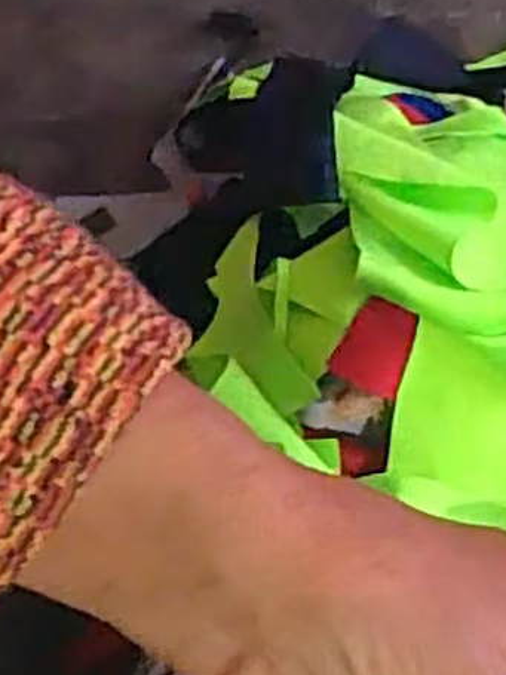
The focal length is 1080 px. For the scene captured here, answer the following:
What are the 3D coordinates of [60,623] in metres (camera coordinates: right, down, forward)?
(-0.128, 0.192, 0.724)

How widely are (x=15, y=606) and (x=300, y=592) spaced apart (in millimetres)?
571

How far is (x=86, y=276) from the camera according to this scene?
0.22 meters

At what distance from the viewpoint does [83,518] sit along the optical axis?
210mm

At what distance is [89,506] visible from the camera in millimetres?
209

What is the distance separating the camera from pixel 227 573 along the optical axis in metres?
0.20

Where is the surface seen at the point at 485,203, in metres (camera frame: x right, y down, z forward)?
(0.115, -0.066, 0.529)

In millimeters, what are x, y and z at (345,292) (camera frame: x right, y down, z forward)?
(48, -23, 554)

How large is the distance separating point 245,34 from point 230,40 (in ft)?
0.04

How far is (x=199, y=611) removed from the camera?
209 mm

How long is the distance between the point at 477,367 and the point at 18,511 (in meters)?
0.36

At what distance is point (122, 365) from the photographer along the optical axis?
0.693 feet

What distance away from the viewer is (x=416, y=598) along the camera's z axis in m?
0.20

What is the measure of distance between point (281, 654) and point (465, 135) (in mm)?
448

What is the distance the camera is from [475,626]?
7.65 inches

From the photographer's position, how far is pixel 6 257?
21.9cm

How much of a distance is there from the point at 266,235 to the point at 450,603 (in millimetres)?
397
